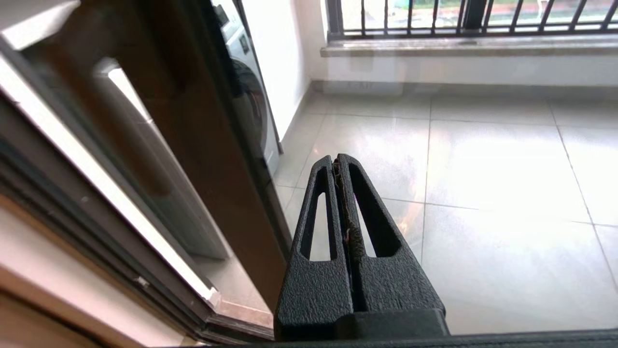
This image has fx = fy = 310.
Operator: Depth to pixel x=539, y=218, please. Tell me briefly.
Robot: The camera sees pixel x=539, y=218 at a depth of 119 cm.
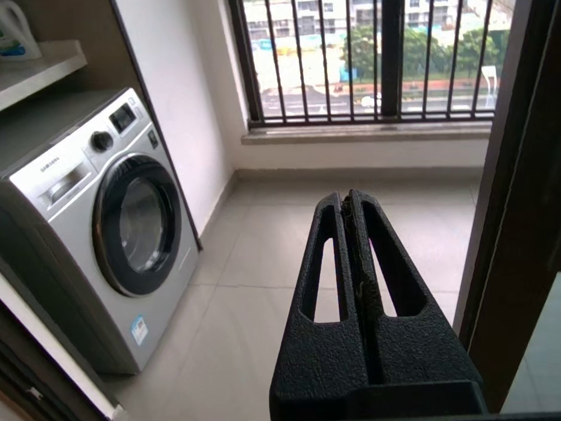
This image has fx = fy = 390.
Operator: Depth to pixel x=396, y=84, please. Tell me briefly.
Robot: The camera sees pixel x=396, y=84 at a depth of 198 cm.
